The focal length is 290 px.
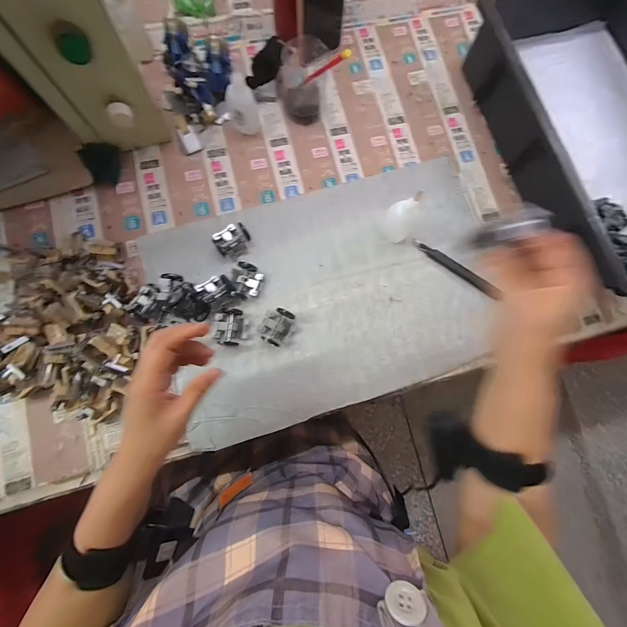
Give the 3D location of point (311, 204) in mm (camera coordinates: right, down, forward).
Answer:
(-3, -164, 433)

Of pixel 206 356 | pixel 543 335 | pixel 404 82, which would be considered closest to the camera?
pixel 543 335

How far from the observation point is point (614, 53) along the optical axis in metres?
0.47

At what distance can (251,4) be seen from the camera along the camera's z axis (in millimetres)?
469

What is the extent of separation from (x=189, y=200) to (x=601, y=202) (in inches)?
21.84

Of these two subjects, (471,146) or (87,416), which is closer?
(87,416)

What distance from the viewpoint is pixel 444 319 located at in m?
0.42

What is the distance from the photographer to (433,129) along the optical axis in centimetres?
45.9

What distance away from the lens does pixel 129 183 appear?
0.41 m

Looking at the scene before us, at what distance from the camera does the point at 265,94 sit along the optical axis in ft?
1.46

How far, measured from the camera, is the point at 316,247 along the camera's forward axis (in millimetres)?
423

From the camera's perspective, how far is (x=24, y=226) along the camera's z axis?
0.38m

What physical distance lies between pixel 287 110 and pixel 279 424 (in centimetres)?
45.7

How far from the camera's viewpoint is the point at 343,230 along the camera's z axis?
1.403ft

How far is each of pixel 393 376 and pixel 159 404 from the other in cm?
28.4

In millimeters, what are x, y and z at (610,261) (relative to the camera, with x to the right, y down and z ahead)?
(353, -62, 342)

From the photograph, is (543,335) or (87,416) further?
(87,416)

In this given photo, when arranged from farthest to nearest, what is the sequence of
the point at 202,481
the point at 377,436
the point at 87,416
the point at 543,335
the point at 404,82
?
the point at 377,436
the point at 404,82
the point at 202,481
the point at 87,416
the point at 543,335

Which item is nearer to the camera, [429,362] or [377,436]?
[429,362]

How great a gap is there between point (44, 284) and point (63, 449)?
0.649ft

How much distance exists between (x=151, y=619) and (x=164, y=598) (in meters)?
0.01

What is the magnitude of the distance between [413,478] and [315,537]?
0.97m

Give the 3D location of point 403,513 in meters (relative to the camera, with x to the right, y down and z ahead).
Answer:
(0.135, 0.299, 0.431)
